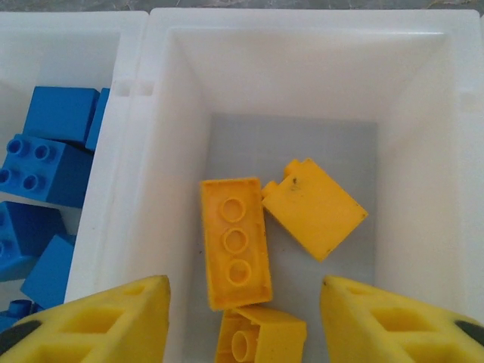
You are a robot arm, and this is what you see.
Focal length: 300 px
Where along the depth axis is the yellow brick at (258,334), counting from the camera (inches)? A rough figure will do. About 5 in.
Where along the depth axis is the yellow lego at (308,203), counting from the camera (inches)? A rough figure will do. About 5 in.
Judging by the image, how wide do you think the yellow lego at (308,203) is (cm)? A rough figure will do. That'd be about 4 cm.
